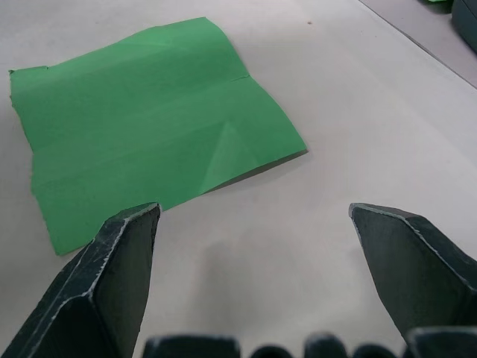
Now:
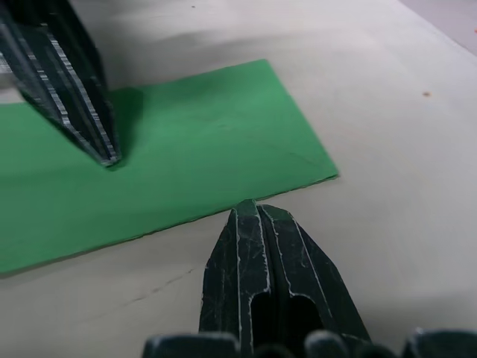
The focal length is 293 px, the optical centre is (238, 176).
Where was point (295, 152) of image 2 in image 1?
[225, 62]
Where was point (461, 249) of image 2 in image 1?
[316, 97]
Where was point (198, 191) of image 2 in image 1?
[171, 87]
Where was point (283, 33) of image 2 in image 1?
out of view
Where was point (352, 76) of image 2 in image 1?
[263, 15]
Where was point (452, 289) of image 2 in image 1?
[307, 114]
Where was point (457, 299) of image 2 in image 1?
[309, 118]
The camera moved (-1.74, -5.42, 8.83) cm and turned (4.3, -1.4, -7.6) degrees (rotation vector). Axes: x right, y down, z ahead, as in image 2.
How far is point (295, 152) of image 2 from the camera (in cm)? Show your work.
In image 1: (225, 62)
Lens distortion: small
With the camera's turn undone = (225, 62) rotated by (-4.3, 1.4, 7.6) degrees = (246, 86)
Parallax in y = 86 - 152 = -66 px
Pixels from centre = 86 - 176 = -90 px
Depth = (focal length * move down - pixels from centre * move ahead) / parallax = (293 * (-5.42) - (-90) * 8.83) / (-66) = (-1588.06 - (-794.7)) / (-66) = -793.36 / (-66) = 12.0 cm
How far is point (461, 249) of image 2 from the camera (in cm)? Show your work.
In image 1: (316, 97)
Lens distortion: small
With the camera's turn undone = (316, 97) rotated by (-4.3, 1.4, 7.6) degrees = (331, 131)
Parallax in x = 331 - 461 = -130 px
Pixels from centre = 331 - 238 = 93 px
Depth = (focal length * move right - pixels from centre * move ahead) / parallax = (293 * (-1.74) - 93 * 8.83) / (-130) = (-509.82 - 821.19) / (-130) = -1331.01 / (-130) = 10.2 cm
